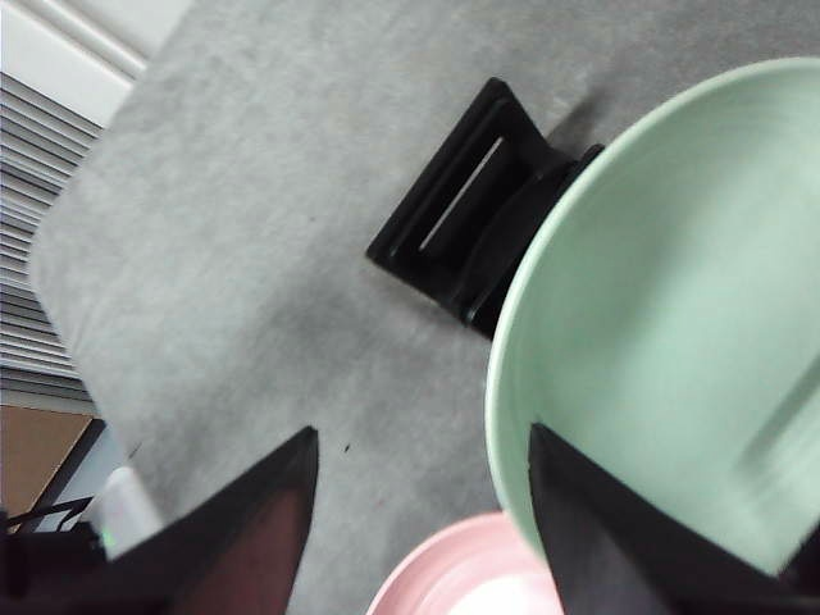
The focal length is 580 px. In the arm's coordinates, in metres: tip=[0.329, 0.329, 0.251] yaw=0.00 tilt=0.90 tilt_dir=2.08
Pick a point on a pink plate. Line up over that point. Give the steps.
Pink plate: pixel (463, 577)
Going straight down, the gripper lands at: (638, 499)
Gap right in the picture: about -0.089 m
Gap up in the picture: about -0.038 m
Picture right, in the arm's axes = (cos(yaw), sin(yaw)) = (cos(0.00), sin(0.00)) = (1.000, 0.000)
Picture up, in the arm's axes = (-sin(yaw), cos(yaw)) = (0.000, 1.000)
Move = gap right * picture right + gap up * picture up = -0.089 * (1.000, 0.000) + (-0.038) * (0.000, 1.000) = (-0.089, -0.038) m
New position = tip + move = (0.329, 0.329) + (-0.089, -0.038) = (0.240, 0.291) m
Length of the move = sqrt((-0.089)^2 + (-0.038)^2) = 0.097 m
Lined up before moving (within 0.02 m)? 0.097 >= 0.02, so no
